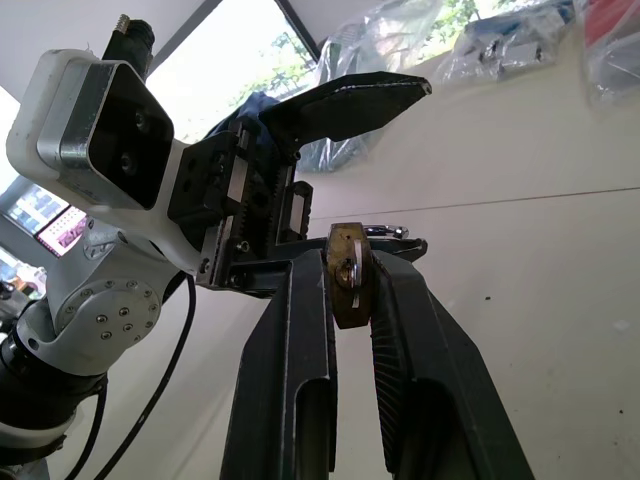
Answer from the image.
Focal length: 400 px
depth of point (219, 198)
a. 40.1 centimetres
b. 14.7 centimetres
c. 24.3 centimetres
b
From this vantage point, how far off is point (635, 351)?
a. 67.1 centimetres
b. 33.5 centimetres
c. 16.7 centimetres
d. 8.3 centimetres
c
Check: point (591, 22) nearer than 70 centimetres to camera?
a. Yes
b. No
a
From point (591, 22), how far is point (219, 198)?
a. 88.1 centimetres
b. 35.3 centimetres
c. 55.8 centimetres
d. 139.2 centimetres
b
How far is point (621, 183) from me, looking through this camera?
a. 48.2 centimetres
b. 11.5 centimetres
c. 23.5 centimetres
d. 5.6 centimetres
c
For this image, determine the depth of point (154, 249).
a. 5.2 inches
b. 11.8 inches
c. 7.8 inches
c
